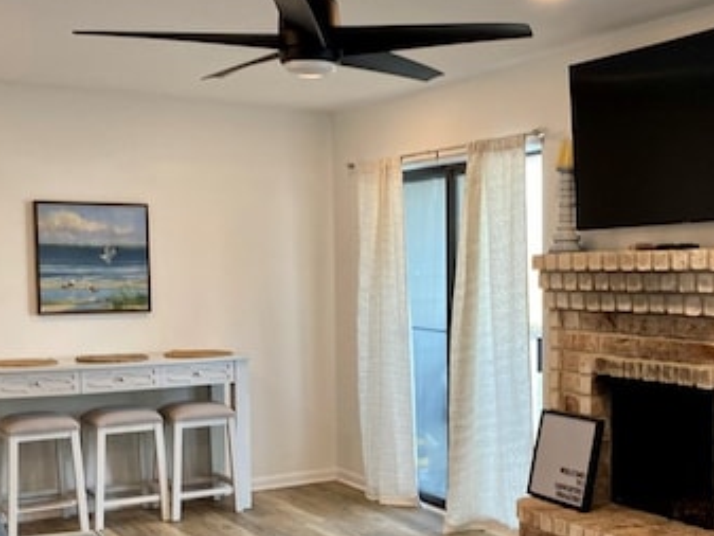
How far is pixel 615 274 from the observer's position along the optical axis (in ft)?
13.5

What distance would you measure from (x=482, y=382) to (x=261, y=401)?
6.32 feet

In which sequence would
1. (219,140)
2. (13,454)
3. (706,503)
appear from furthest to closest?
1. (219,140)
2. (13,454)
3. (706,503)

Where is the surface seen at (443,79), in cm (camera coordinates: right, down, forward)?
(49, -104, 542)

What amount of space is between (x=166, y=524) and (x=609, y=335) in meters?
2.83

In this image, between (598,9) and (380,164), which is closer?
(598,9)

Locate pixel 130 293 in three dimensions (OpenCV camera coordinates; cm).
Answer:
(-138, 16, 600)

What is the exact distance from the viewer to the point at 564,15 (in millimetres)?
4053

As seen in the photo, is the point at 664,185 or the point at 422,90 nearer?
the point at 664,185

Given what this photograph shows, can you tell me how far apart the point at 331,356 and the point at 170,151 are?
175cm

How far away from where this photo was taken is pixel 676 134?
3.82 m

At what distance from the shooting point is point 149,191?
609 cm

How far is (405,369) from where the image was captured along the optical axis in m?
5.87

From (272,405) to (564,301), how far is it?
8.80 ft

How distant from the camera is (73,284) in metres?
5.86

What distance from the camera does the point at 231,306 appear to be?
6362 mm

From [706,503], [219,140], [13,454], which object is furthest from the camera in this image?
[219,140]

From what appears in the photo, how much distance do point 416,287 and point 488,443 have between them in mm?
1327

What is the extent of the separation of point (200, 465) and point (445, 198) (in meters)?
2.33

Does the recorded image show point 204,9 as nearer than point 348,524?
Yes

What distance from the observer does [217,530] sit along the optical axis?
17.6 feet

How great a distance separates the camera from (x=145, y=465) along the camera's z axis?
601 cm

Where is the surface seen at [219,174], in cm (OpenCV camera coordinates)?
(-88, -59, 631)
